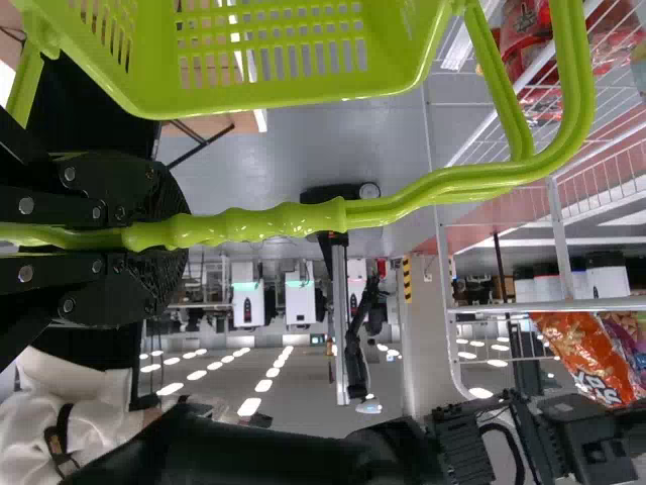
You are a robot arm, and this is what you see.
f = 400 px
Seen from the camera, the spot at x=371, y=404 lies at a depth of 105 inches.
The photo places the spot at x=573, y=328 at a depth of 26 inches.
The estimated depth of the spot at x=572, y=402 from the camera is 15 inches.
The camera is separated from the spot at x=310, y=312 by 242 inches.
